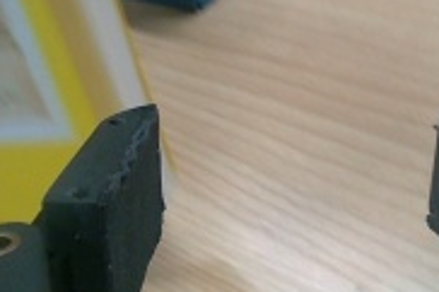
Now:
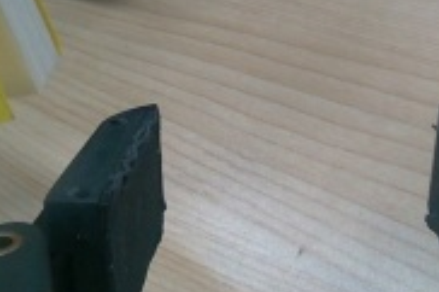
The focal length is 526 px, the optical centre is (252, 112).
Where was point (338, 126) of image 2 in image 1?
[393, 165]
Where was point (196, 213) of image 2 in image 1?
[255, 248]
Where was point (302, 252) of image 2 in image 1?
[362, 291]
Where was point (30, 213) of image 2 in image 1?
hidden
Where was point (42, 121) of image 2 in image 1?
hidden
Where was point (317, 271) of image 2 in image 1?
out of view
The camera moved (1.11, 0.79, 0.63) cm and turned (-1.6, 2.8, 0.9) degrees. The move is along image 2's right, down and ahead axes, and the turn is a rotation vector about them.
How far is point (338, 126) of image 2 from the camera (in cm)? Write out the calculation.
In image 1: (393, 165)
Lens distortion: small
Without the rotation = (393, 165) rotated by (1.6, -2.8, -0.9) degrees = (366, 148)
Shift in x = 366 - 338 = 28 px
Pixels from centre = 366 - 252 = 114 px
Depth = (focal length × move right - pixels from centre × move ahead) / shift = (526 × 1.11 - 114 × 0.63) / 28 = (583.86 - 71.82) / 28 = 512.04 / 28 = 18.3 cm
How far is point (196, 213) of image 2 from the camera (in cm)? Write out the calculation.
In image 1: (255, 248)
Lens distortion: small
Without the rotation = (255, 248) rotated by (1.6, -2.8, -0.9) degrees = (231, 233)
Shift in x = 231 - 196 = 35 px
Pixels from centre = 231 - 252 = -21 px
Depth = (focal length × move right - pixels from centre × move ahead) / shift = (526 × 1.11 - (-21) × 0.63) / 35 = (583.86 - (-13.23)) / 35 = 597.09 / 35 = 17.1 cm
